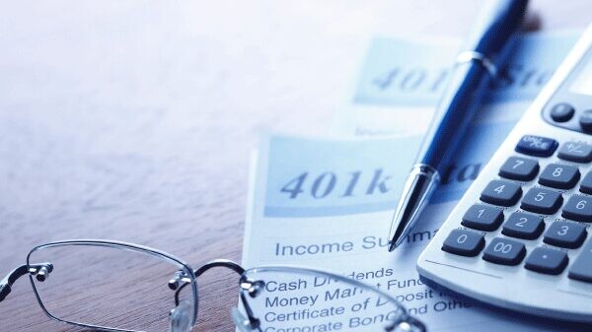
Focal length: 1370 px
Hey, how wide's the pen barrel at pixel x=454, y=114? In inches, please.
About 0.5 inches.

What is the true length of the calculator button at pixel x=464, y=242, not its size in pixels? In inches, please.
around 0.5 inches

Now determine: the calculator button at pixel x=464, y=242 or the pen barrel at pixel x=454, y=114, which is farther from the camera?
The pen barrel.

